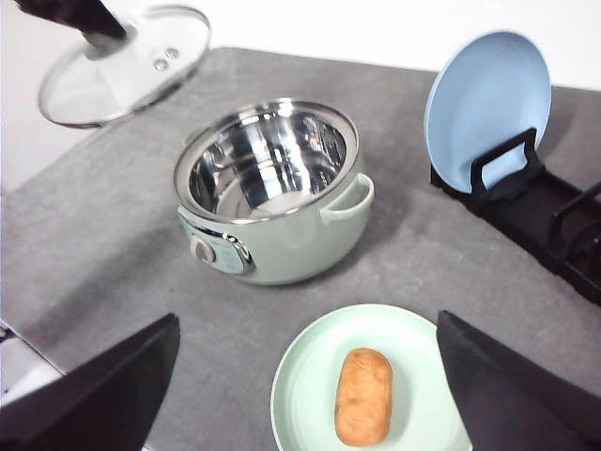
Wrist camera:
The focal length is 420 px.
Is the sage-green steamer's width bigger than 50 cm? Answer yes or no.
no
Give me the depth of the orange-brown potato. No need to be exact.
39 cm
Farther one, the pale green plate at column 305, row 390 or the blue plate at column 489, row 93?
the blue plate
